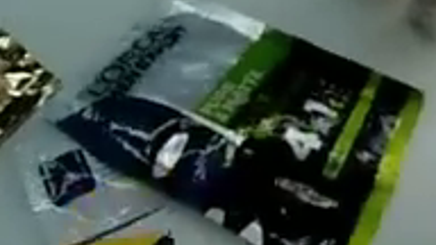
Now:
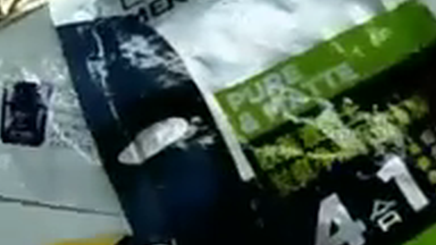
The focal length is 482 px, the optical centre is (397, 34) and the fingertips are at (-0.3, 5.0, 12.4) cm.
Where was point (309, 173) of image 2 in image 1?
[270, 125]
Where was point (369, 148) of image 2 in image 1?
[292, 101]
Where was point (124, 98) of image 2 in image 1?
[136, 140]
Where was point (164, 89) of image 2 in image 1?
[160, 124]
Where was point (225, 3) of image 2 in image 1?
[165, 67]
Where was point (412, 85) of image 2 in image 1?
[293, 67]
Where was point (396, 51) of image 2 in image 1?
[274, 55]
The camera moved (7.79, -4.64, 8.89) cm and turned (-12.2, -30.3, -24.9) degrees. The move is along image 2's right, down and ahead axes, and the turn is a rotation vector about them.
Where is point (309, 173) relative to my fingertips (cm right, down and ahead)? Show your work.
Match in image 1: (270, 125)
Lens distortion: small
Corrected for the turn = (270, 125) rotated by (12.2, 30.3, 24.9) degrees = (520, 17)
Parallax in x = 520 - 309 = 211 px
Pixels from centre = 520 - 397 = 123 px
Depth = (focal length * move right - pixels from centre * move ahead) / parallax = (482 * 7.79 - 123 * 8.89) / 211 = (3754.78 - 1093.47) / 211 = 2661.31 / 211 = 12.6 cm
Right of the camera ≈ -2.4 cm
Down from the camera ≈ 3.8 cm
From the fingertips = (right, down, depth) - fingertips = (-2.4, 3.8, 12.6) - (-0.3, 5.0, 12.4) = (-2.1, -1.2, 0.2) cm
Between the fingers? maybe
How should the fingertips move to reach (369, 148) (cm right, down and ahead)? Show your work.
Match in image 1: (292, 101)
Lens distortion: small
Corrected for the turn = (292, 101) rotated by (12.2, 30.3, 24.9) degrees = (550, 4)
Parallax in x = 550 - 369 = 181 px
Pixels from centre = 550 - 397 = 153 px
Depth = (focal length * move right - pixels from centre * move ahead) / parallax = (482 * 7.79 - 153 * 8.89) / 181 = (3754.78 - 1360.17) / 181 = 2394.61 / 181 = 13.2 cm
Right of the camera = (x - centre x) * depth / focal length = (369 - 397) * 13.2 / 482 = -0.8 cm
Down from the camera = (y - centre y) * depth / focal length = (148 - 34) * 13.2 / 482 = 3.1 cm
From the fingertips = (right, down, depth) - fingertips = (-0.8, 3.1, 13.2) - (-0.3, 5.0, 12.4) = (-0.5, -1.9, 0.8) cm
Between the fingers? no
